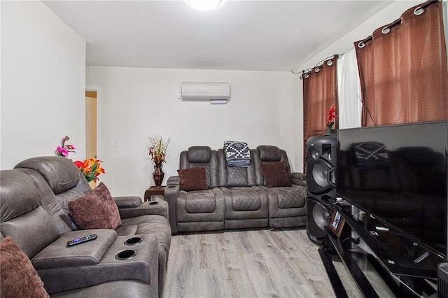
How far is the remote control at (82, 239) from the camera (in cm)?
135.8
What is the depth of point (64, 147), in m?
2.40
